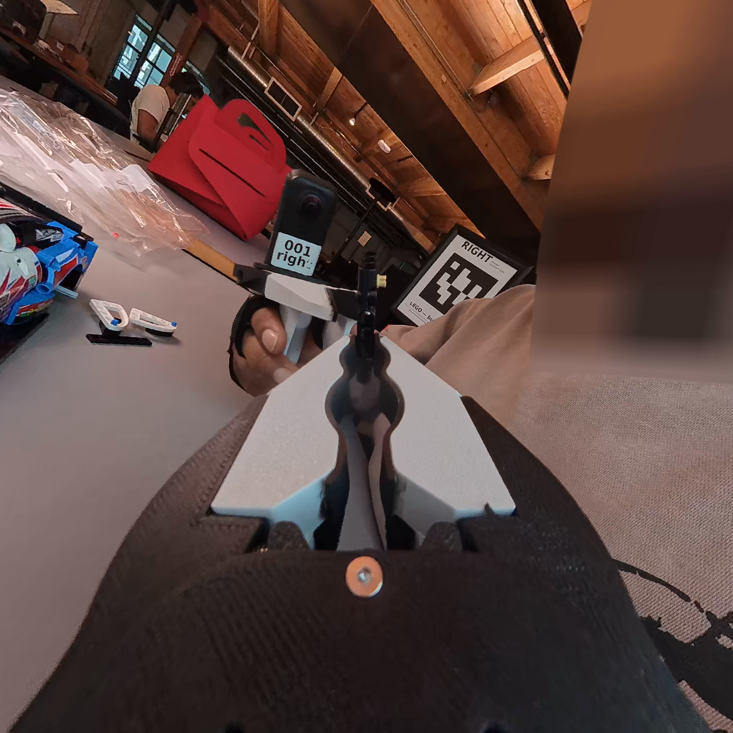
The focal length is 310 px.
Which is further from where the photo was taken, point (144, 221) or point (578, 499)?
point (144, 221)

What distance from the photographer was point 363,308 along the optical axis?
0.133 metres

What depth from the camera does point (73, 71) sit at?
2.692 metres

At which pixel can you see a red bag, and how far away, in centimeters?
(226, 170), 83.7 centimeters

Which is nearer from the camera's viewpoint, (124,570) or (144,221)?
(124,570)

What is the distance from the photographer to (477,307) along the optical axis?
396 millimetres

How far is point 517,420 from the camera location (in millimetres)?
244

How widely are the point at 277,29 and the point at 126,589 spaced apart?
7429 millimetres

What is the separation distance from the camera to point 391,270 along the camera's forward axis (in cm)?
157.1

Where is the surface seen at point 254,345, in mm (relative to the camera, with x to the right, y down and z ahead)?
(-81, -15, 222)

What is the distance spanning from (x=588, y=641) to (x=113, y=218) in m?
0.558

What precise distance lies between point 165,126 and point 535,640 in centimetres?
365.2

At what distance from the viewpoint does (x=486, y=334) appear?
343 mm

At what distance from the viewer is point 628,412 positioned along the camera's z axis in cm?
20.1

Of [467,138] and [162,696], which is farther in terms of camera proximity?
[467,138]

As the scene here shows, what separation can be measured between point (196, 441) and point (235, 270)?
0.126 m

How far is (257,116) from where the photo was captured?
0.824 metres

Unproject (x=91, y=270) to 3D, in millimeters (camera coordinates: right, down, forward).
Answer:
(-287, -100, 321)
